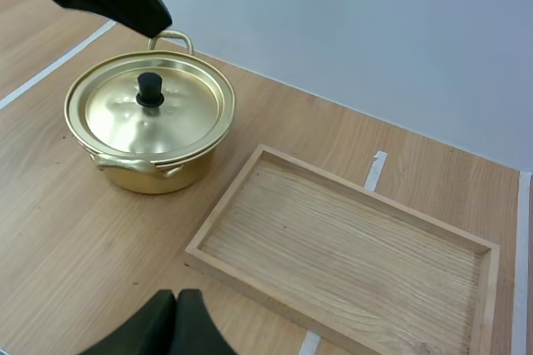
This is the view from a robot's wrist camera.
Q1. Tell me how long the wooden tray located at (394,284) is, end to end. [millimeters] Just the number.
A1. 258

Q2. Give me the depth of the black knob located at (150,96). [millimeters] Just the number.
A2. 368

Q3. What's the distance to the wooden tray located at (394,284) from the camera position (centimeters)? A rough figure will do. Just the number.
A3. 35

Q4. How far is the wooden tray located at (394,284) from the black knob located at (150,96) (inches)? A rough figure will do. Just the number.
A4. 11

